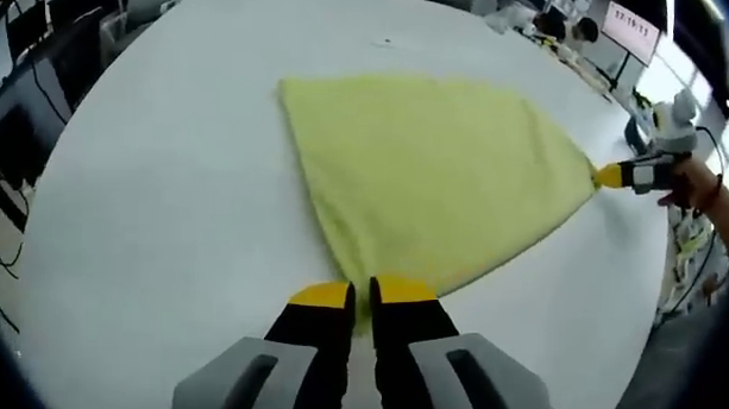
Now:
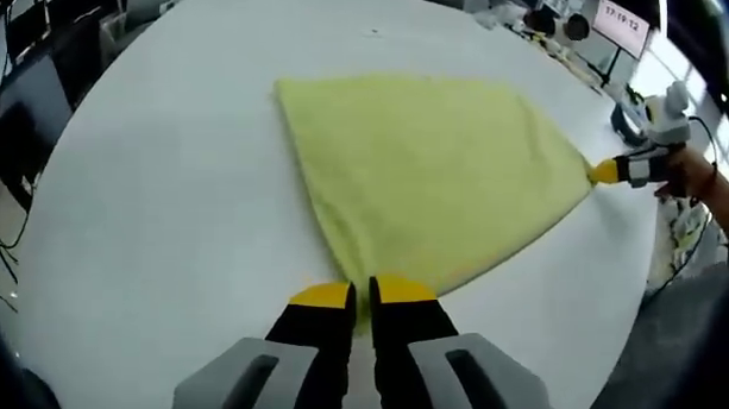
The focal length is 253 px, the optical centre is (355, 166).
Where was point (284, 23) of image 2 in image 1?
[287, 28]
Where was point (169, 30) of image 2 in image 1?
[163, 35]
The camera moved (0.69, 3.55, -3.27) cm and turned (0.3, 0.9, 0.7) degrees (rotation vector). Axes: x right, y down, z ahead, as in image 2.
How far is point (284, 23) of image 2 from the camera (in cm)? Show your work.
Same point in image 1: (287, 28)
Lens distortion: too large to triangulate
Estimated depth ~ 39.3 cm
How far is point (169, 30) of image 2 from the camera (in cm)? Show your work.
Same point in image 1: (163, 35)
Lens distortion: too large to triangulate
Estimated depth ~ 35.5 cm
